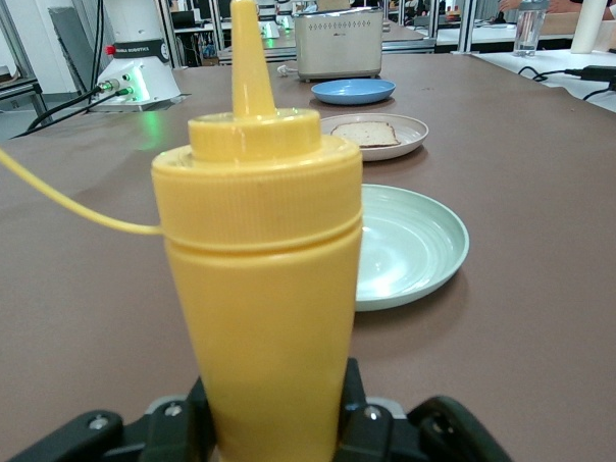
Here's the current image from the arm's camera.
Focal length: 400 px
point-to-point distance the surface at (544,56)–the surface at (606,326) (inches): 58.0
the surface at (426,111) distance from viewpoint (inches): 31.4
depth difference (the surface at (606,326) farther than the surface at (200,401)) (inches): 5.5
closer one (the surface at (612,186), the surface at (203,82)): surface at (612,186)
